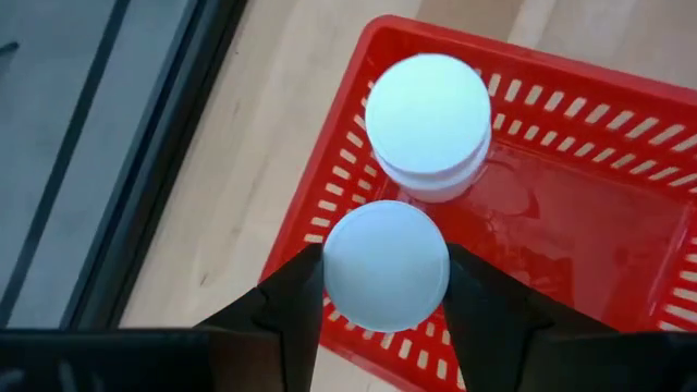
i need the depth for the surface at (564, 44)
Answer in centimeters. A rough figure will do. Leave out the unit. 15
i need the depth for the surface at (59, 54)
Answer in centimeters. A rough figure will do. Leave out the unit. 146
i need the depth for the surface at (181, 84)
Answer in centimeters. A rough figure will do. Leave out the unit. 19
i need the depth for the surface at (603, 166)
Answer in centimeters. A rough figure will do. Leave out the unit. 14
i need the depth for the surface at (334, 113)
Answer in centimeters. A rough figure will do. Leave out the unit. 12
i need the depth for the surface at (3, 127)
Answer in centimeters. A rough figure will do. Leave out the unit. 150
